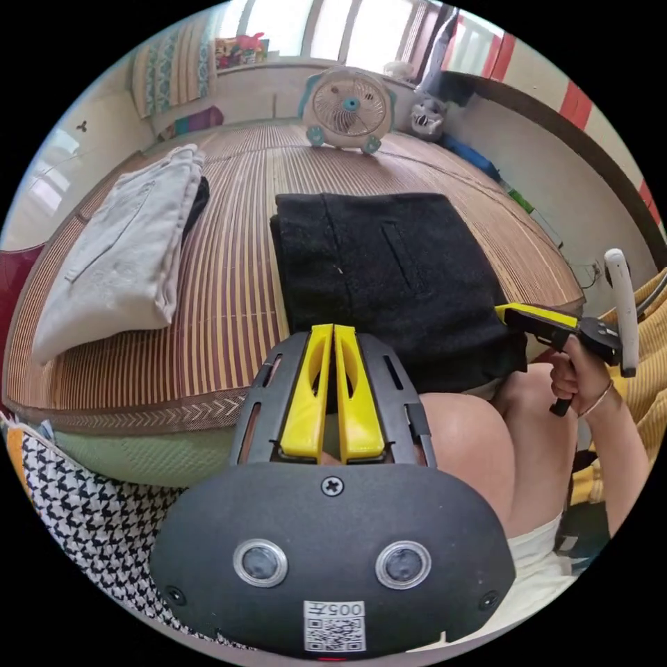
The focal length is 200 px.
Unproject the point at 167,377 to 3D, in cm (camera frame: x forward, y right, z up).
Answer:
(17.4, -19.4, -4.6)

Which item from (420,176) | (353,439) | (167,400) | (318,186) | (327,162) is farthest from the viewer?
(420,176)

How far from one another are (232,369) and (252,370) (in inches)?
0.86

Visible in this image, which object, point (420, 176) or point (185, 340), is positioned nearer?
point (185, 340)

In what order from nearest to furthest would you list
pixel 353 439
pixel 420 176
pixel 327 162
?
pixel 353 439 < pixel 327 162 < pixel 420 176

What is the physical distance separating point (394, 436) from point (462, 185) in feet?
3.090

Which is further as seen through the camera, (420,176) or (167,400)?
(420,176)

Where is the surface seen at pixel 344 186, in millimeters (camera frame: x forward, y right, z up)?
(356, 20, 333)

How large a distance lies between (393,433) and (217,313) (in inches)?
8.75

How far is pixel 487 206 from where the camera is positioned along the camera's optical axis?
1.619 feet

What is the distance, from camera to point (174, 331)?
0.191 metres

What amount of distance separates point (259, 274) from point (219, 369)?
0.426ft

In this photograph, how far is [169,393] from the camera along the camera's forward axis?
168 mm

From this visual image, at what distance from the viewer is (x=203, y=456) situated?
16.0 centimetres

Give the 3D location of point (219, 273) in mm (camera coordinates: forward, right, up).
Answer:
(225, -153, 85)

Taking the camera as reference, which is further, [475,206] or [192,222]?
[475,206]

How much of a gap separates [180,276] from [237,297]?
0.106 metres

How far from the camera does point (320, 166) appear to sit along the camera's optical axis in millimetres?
393

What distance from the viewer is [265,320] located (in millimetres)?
214

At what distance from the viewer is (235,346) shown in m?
0.196

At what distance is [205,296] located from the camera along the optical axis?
0.211m

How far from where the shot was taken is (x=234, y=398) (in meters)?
0.175

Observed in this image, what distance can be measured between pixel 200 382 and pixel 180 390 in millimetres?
30
